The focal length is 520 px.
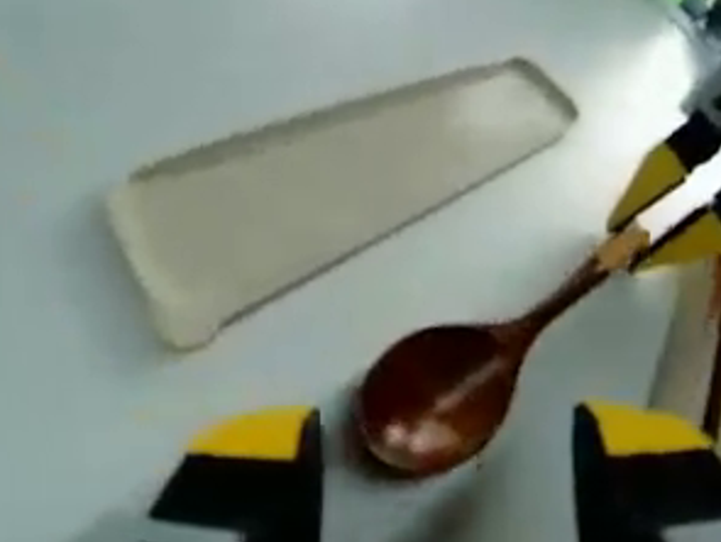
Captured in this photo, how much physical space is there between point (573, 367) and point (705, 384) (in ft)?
0.261

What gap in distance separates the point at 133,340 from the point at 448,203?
0.124 metres

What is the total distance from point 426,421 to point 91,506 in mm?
89

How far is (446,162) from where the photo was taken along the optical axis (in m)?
0.202

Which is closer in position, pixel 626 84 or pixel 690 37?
pixel 626 84

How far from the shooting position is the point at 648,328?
0.640ft

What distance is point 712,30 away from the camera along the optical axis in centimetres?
53.4

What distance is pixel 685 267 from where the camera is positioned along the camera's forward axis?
0.748ft

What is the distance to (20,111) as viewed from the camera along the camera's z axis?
0.470ft

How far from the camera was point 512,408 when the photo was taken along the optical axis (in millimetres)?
156

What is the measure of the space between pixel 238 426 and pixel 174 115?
4.48 inches

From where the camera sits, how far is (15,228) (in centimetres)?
12.7

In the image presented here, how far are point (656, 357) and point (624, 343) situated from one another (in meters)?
0.020

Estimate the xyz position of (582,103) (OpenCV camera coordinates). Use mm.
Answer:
(132, -99, 273)

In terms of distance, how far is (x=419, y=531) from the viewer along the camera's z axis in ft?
0.417

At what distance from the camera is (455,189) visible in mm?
195

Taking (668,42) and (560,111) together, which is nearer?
(560,111)

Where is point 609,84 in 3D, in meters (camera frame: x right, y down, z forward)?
(0.170, -0.126, 0.305)

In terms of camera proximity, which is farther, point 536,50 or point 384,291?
point 536,50

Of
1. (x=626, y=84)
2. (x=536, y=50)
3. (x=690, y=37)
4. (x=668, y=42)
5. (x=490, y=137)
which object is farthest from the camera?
(x=690, y=37)

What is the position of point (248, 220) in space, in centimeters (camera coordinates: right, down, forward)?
(-3.5, -1.5, 15.7)

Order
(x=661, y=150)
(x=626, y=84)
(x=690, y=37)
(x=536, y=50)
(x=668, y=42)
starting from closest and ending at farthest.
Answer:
(x=661, y=150) < (x=536, y=50) < (x=626, y=84) < (x=668, y=42) < (x=690, y=37)

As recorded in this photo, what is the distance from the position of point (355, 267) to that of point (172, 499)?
100 millimetres
